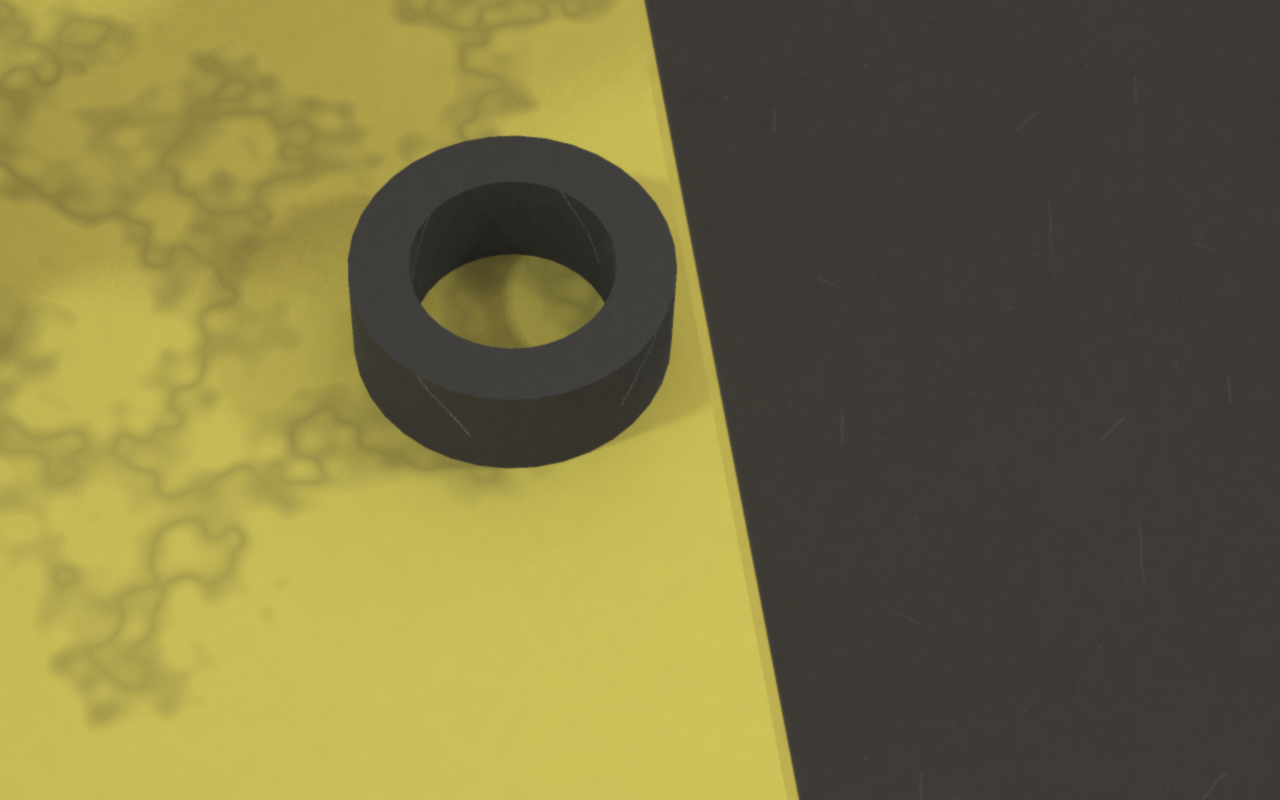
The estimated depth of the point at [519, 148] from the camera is 455 millimeters.
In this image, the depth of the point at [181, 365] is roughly 453 millimeters.
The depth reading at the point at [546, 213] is 457 millimeters.
